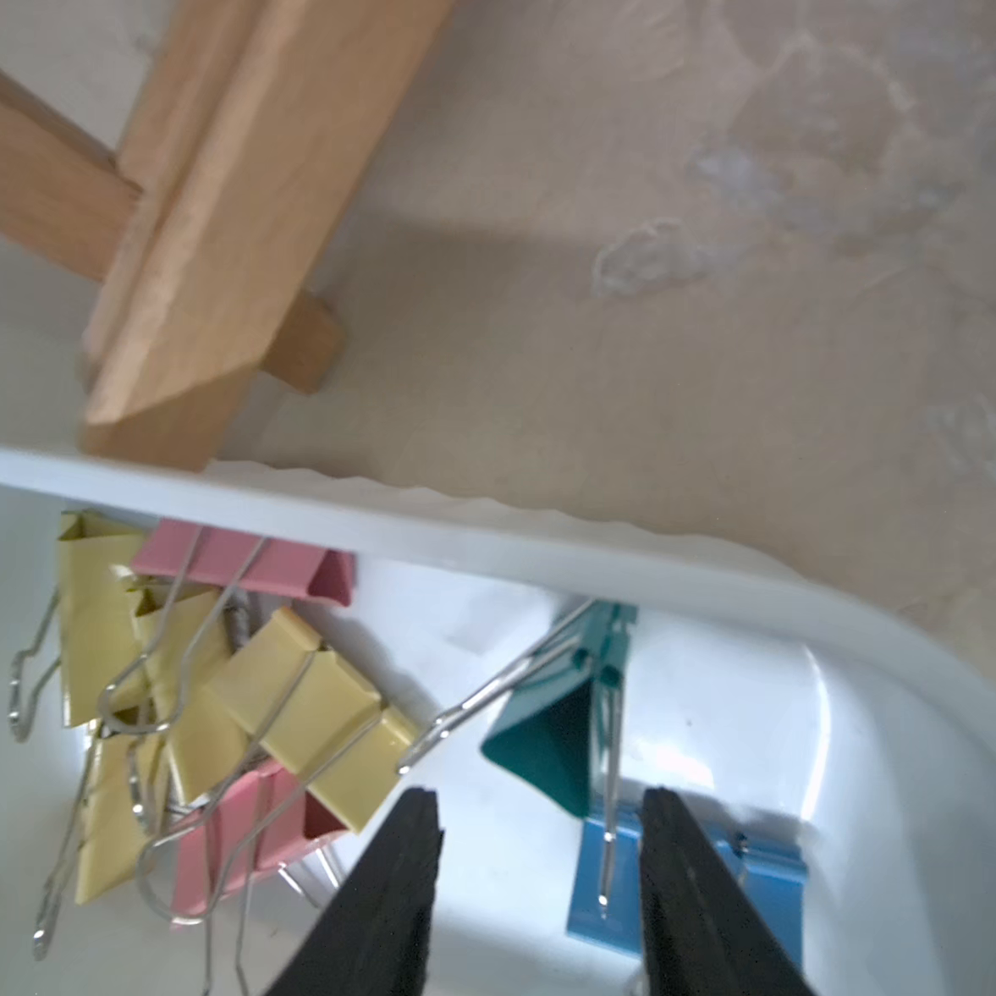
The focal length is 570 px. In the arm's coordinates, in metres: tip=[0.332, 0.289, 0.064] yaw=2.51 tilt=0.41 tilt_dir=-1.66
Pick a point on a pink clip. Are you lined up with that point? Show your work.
Pink clip: at (297, 569)
Where the gripper would land: (586, 692)
Offset right in the image: about -0.069 m
Offset up in the image: about 0.030 m
Image right, in the arm's axes = (cos(yaw), sin(yaw)) = (cos(2.51), sin(2.51)) = (-0.807, 0.590)
Image up, in the arm's axes = (-sin(yaw), cos(yaw)) = (-0.590, -0.807)
Move = offset right * image right + offset up * image up = -0.069 * (-0.807, 0.590) + 0.030 * (-0.590, -0.807) = (0.038, -0.065) m
Target = tip + move = (0.332, 0.289) + (0.038, -0.065) = (0.370, 0.224) m
Distance to move = sqrt(0.038^2 + (-0.065)^2) = 0.075 m
Lined up (within 0.02 m)? 0.075 >= 0.02, so no
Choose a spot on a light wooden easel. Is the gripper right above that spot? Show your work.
Light wooden easel: at (195, 217)
Where the gripper would land: (586, 692)
Offset right in the image: about -0.050 m
Offset up in the image: about 0.090 m
Image right, in the arm's axes = (cos(yaw), sin(yaw)) = (cos(2.51), sin(2.51)) = (-0.807, 0.590)
Image up, in the arm's axes = (-sin(yaw), cos(yaw)) = (-0.590, -0.807)
Move = offset right * image right + offset up * image up = -0.050 * (-0.807, 0.590) + 0.090 * (-0.590, -0.807) = (-0.013, -0.102) m
Target = tip + move = (0.332, 0.289) + (-0.013, -0.102) = (0.319, 0.187) m
Distance to move = sqrt((-0.013)^2 + (-0.102)^2) = 0.103 m
Lined up (within 0.02 m)? 0.103 >= 0.02, so no
